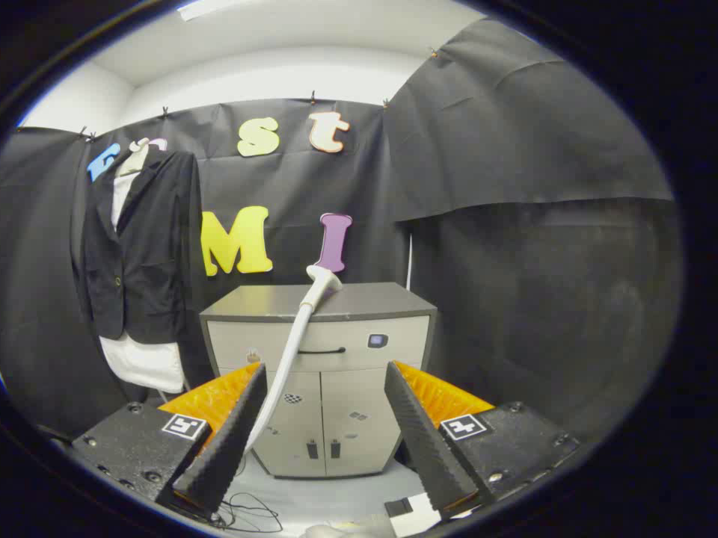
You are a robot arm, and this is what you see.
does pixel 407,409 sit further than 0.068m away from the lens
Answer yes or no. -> Yes
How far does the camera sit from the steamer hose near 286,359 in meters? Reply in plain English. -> The depth is 0.402m.
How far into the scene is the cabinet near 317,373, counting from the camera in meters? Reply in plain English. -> Its depth is about 0.496m.
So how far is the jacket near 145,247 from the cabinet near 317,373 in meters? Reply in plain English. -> Close to 0.570m.
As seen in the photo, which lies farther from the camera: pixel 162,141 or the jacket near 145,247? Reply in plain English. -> Pixel 162,141.
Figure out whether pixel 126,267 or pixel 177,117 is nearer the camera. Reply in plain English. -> Pixel 126,267 is closer.
